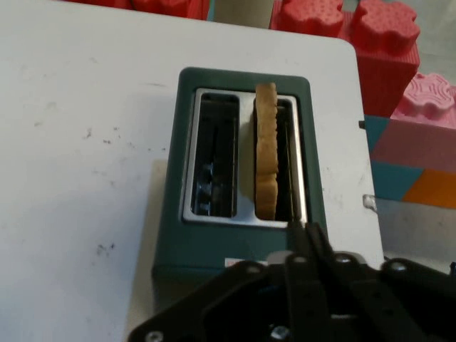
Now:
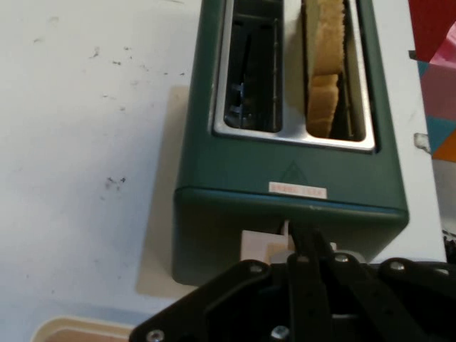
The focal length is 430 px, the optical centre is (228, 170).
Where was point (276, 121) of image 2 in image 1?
[233, 205]
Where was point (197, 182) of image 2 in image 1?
[170, 261]
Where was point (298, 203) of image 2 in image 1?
hidden
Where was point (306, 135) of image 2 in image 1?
[254, 218]
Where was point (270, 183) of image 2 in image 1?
[225, 259]
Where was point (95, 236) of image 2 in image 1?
[88, 299]
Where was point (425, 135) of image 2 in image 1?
[372, 196]
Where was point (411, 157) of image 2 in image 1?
[360, 216]
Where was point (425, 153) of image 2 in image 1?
[372, 212]
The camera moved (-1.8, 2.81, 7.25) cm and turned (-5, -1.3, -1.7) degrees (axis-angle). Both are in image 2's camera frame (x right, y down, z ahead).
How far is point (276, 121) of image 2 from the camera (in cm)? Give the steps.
Same point in image 1: (233, 205)
Lens distortion: small
With the camera's turn undone = (233, 205) rotated by (5, 1.3, 1.7) degrees = (242, 168)
Disparity in y = 168 − 121 = 47 px
Pixels from centre = 168 − 170 = -2 px
Depth = (focal length × move down − pixels from centre × move ahead) / disparity = (430 × 2.81 − (-2) × 7.25) / 47 = (1208.3 − (-14.5)) / 47 = 1222.8 / 47 = 26.0 cm
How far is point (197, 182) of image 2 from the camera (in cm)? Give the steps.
Same point in image 1: (170, 261)
Lens distortion: small
With the camera's turn undone = (170, 261) rotated by (5, 1.3, 1.7) degrees = (179, 221)
Disparity in y = 221 − 182 = 39 px
Pixels from centre = 221 − 170 = 51 px
Depth = (focal length × move down − pixels from centre × move ahead) / disparity = (430 × 2.81 − 51 × 7.25) / 39 = (1208.3 − 369.75) / 39 = 838.55 / 39 = 21.5 cm
